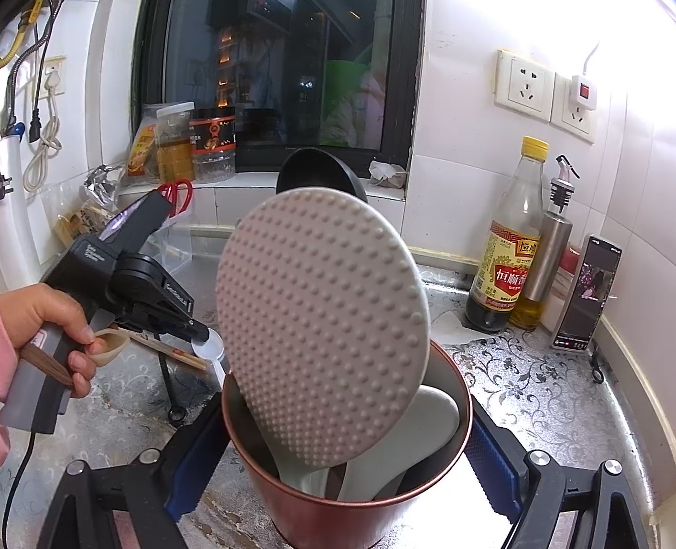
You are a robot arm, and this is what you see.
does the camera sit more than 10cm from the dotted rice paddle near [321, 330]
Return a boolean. False
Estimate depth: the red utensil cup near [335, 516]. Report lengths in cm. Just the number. 6.2
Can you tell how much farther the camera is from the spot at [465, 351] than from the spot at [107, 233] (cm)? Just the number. 14.9
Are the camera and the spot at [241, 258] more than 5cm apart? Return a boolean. True
